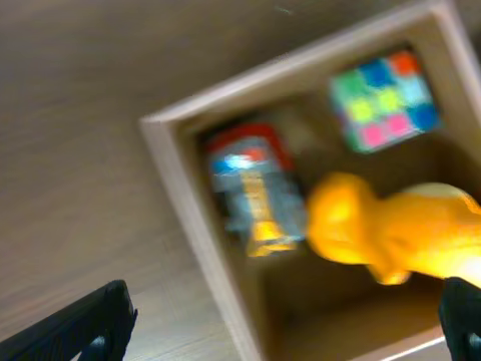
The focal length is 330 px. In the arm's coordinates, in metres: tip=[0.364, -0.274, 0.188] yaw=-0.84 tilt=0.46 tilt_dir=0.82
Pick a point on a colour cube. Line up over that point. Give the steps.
Colour cube: at (384, 100)
Where the gripper would land: (295, 230)
Offset right in the picture ≈ 0.062 m
Offset up in the picture ≈ 0.091 m
Picture right, in the arm's axes = (cos(yaw), sin(yaw)) = (cos(-0.84), sin(-0.84)) = (0.667, -0.745)
Picture up, in the arm's axes = (-sin(yaw), cos(yaw)) = (0.745, 0.667)
Move = offset right × picture right + offset up × picture up = 0.062 × (0.667, -0.745) + 0.091 × (0.745, 0.667) = (0.109, 0.015) m
Target = tip + move = (0.364, -0.274) + (0.109, 0.015) = (0.473, -0.259) m
Distance to move = √(0.109² + 0.015²) = 0.110 m
Lined up already (within 0.02 m)? 0.110 ≥ 0.02, so no
